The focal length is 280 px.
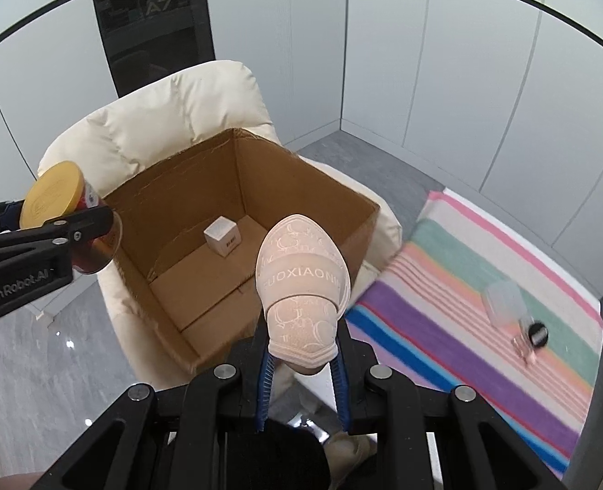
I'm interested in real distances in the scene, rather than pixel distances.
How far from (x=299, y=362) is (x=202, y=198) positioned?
1.515ft

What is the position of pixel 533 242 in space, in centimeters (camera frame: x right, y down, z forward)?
(112.2, -1.6, 102.2)

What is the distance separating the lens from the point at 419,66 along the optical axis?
3.260 feet

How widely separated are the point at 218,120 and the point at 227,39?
1.778ft

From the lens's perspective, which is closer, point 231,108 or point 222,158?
point 222,158

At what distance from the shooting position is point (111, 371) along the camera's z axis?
0.742m

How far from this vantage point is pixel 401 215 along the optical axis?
1.165 metres

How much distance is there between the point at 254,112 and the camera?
0.562m

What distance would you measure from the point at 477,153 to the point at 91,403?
183.9cm

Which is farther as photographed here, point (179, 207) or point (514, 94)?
point (514, 94)

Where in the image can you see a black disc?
(539, 335)

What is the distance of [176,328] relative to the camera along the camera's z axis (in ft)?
1.364

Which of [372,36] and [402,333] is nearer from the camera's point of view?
[402,333]

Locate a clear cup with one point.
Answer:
[503,305]

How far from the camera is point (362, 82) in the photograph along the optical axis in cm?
127.4

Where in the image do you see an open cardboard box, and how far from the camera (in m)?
(297, 195), 0.428 m

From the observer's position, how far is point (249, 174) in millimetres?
492

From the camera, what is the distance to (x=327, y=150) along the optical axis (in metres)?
1.469

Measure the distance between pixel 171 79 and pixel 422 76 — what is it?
1.062 m

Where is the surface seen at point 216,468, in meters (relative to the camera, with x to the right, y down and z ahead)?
(-0.018, 0.048, 0.044)
